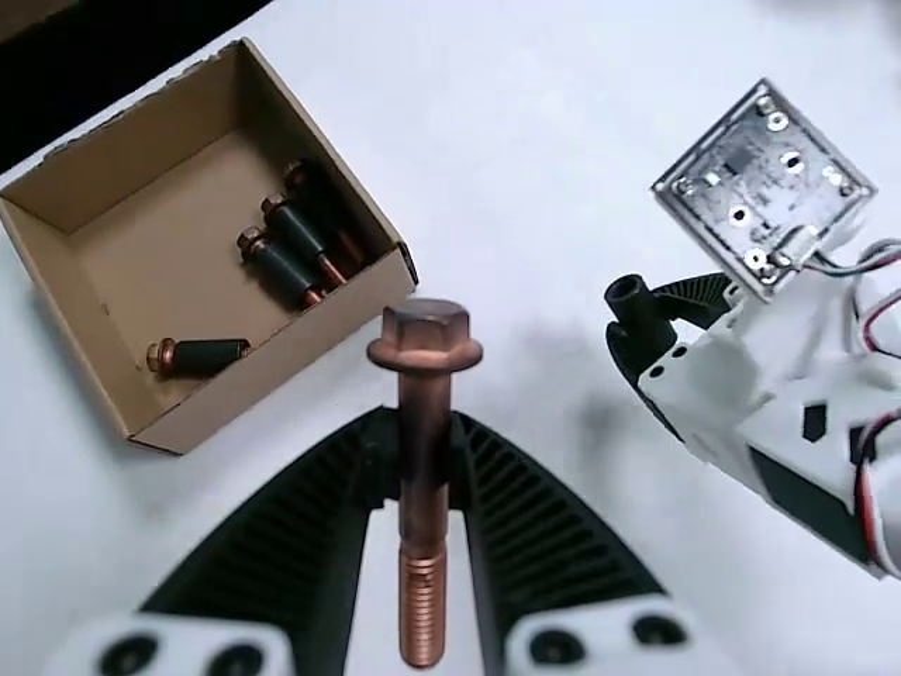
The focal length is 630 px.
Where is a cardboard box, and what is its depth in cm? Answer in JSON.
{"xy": [123, 224], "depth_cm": 37.3}
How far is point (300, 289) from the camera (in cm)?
33.4
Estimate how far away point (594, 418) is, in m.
0.32
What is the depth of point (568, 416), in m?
0.32
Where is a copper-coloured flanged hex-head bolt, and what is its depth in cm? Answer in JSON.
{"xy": [427, 345], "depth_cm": 12.1}
